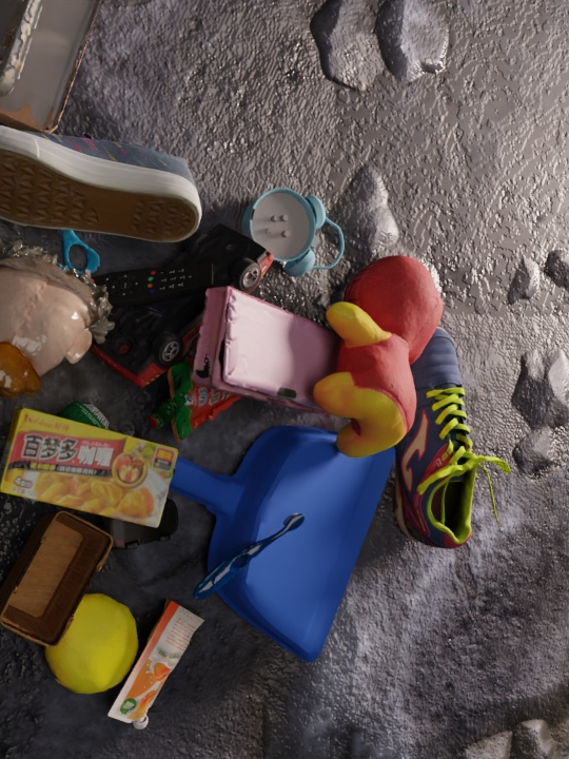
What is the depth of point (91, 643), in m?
0.90
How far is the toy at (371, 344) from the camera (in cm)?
98.1
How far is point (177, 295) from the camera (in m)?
0.90
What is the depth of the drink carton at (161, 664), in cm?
94.1
